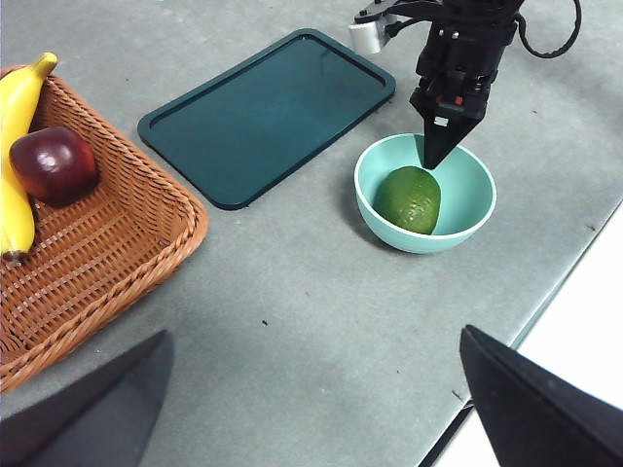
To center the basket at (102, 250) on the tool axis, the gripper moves 189 millimeters to the left and 78 millimeters down.
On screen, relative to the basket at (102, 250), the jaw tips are lower.
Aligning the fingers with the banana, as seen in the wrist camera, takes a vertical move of 55 millimeters up.
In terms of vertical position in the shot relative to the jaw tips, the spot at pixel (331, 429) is further down.
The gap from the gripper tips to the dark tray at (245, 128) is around 392 millimeters.
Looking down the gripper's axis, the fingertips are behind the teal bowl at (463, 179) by 287 millimeters.
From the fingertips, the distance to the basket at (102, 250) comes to 324 millimeters.
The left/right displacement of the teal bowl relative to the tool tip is 130 millimeters to the right.
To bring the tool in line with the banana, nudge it left.
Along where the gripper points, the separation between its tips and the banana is 322 millimeters.
